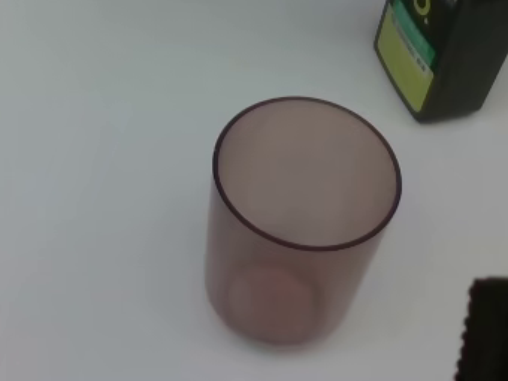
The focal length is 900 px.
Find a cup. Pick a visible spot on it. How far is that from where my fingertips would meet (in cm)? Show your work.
Where the fingertips would meet: pixel (166, 313), depth ≈ 12.4 cm
Cup: pixel (307, 177), depth ≈ 37.9 cm
Forward = object depth - fingertip depth = 37.9 - 12.4 = 25.5 cm
Right of the fingertips ≈ 6.6 cm
Down from the fingertips ≈ 0.5 cm
Total distance = √(forward² + right² + down²) = √(25.5² + 6.6² + 0.5²) = 26.3 cm
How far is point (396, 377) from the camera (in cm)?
37.4
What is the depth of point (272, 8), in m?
0.517
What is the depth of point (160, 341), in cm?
38.1
